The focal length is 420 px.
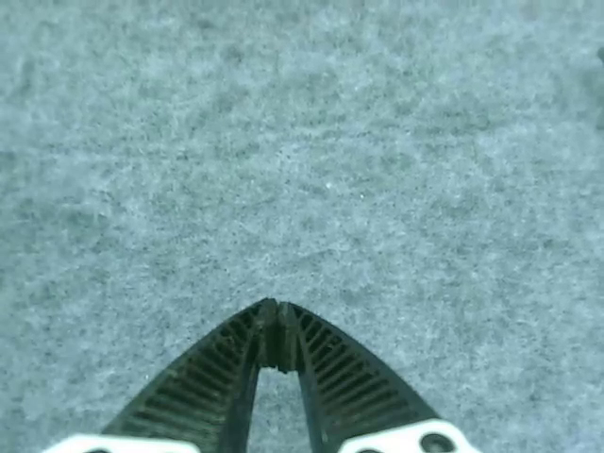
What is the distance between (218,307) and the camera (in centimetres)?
14.8

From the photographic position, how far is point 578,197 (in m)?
0.15

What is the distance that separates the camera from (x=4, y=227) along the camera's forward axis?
153 millimetres

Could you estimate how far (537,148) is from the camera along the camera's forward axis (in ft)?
0.48

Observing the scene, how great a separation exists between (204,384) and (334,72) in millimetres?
113

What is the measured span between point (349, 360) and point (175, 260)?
80 millimetres

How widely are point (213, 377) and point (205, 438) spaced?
0.051 ft

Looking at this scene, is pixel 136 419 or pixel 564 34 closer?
pixel 136 419

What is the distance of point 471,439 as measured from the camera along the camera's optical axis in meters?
0.14

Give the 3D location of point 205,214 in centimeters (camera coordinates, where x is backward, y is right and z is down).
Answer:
(-15.1, -3.8, -0.4)

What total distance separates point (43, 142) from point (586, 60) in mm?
195

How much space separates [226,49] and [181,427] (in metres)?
0.13

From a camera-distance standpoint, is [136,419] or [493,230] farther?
[493,230]

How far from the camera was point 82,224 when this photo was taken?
5.99 inches

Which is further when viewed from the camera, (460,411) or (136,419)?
(460,411)

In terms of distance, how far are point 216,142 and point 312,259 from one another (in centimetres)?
5.4

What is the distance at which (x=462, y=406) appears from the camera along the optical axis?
14.4cm

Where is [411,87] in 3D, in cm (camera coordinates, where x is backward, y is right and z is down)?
(-15.1, 3.5, -4.9)

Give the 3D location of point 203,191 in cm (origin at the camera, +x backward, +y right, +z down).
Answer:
(-15.1, -3.9, -1.3)

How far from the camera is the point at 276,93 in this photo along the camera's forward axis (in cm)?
15.3

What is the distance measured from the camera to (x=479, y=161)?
148 millimetres
